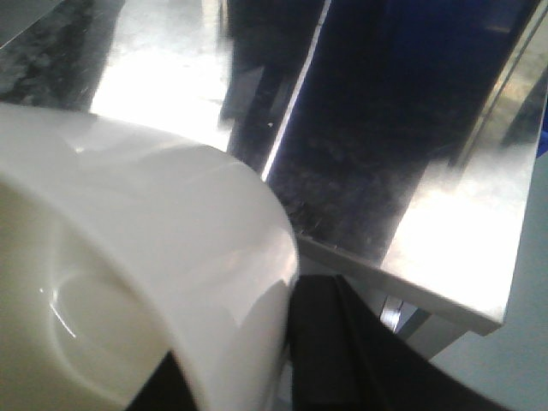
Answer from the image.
1. Checking: how far is pixel (426, 221) from my camera right now? Report lengths in metres. Format: JSON
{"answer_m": 0.377}
2. At what distance from the camera does pixel (390, 201) appear? Report lengths in metres. Format: JSON
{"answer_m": 0.385}
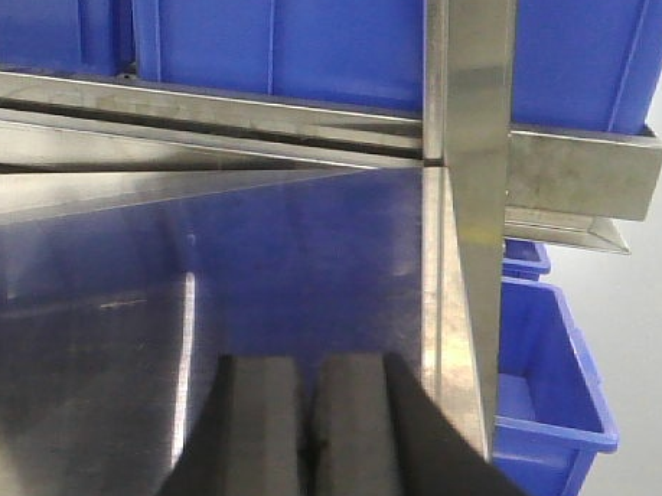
3. Checking: how far is pixel (299, 69) from my camera right now? Report lengths in metres. Format: JSON
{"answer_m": 0.582}
4. At what distance from the camera does pixel (654, 300) appear? Report lengths in metres. Format: JSON
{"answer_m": 1.880}
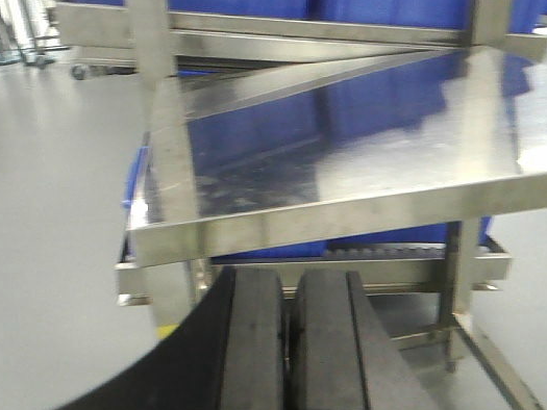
5. Checking: how far is pixel (334, 353) from my camera right now? Report lengths in metres. Format: JSON
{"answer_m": 0.086}
6. At what distance from the camera does pixel (445, 300) appear? Report lengths in metres. Format: JSON
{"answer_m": 1.299}
